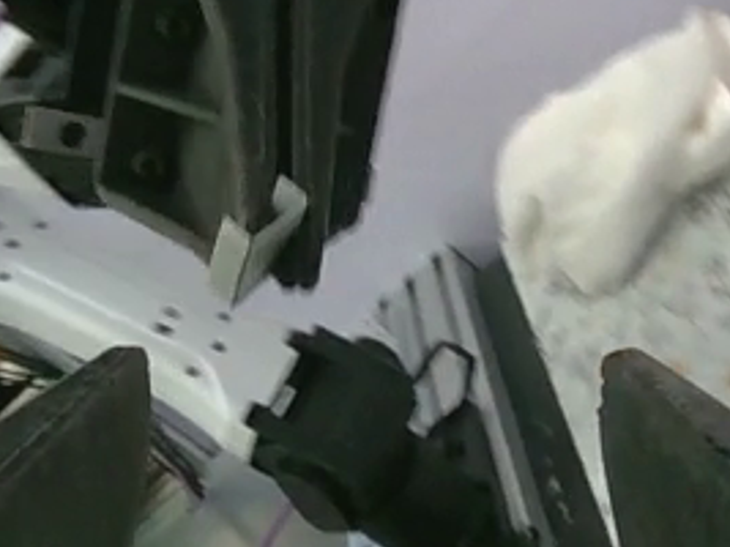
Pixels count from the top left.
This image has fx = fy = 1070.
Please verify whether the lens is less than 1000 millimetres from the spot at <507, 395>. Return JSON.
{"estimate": true}
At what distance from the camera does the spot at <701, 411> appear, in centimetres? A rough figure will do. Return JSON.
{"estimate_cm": 11}
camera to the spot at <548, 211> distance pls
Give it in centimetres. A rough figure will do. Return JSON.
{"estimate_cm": 67}
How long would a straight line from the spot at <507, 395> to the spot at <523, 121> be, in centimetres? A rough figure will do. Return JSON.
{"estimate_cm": 20}
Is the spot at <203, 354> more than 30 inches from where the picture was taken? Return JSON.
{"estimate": false}
